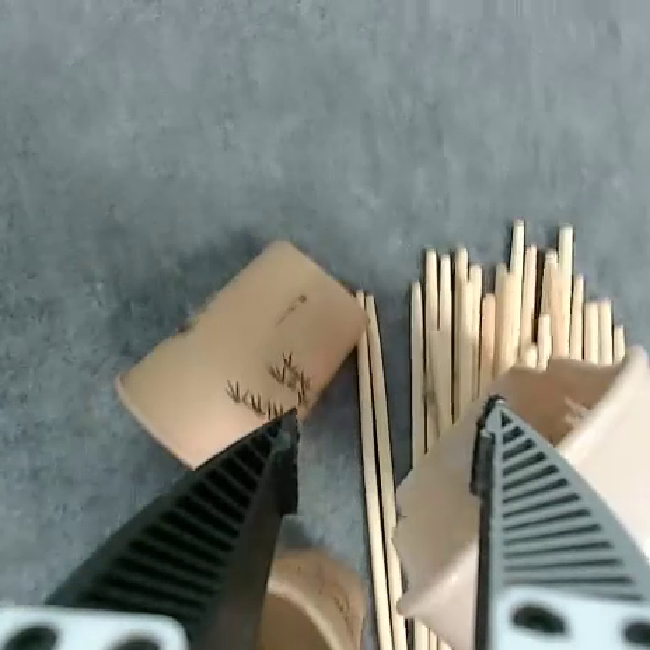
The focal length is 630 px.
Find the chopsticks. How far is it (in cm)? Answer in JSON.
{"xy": [483, 310], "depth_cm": 27.3}
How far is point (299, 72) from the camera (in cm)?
30.8
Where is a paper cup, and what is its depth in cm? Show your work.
Position in the image: (237, 350)
Opposite edges: (159, 442), (341, 283)
Apparent size = √((341 - 159)² + (442 - 283)²) = 242 px
Real size ≈ 8.8 cm
Depth = focal length × real size / apparent size = 630 × 8.8 / 242 = 22.9 cm
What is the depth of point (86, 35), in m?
0.334
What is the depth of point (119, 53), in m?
0.329
